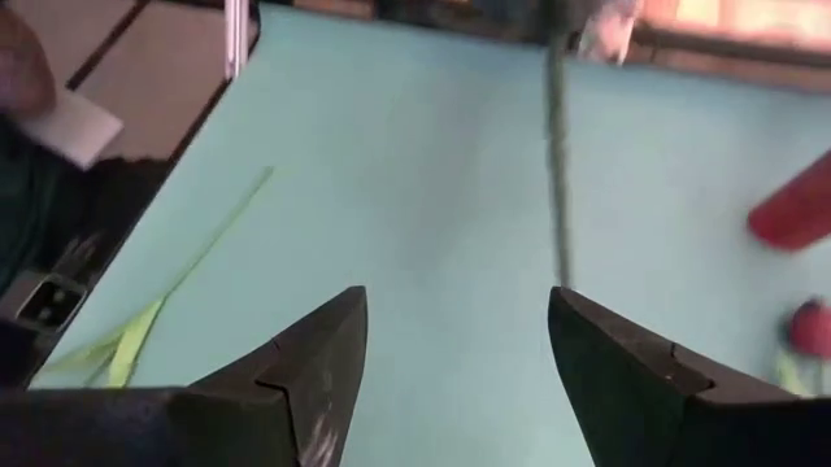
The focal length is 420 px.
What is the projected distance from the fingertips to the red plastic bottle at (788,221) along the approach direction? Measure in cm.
around 24.4cm
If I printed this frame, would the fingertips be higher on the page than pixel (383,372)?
yes
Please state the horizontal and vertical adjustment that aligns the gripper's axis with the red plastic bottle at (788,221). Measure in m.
right 0.304m and down 0.058m
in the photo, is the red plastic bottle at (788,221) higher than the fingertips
yes
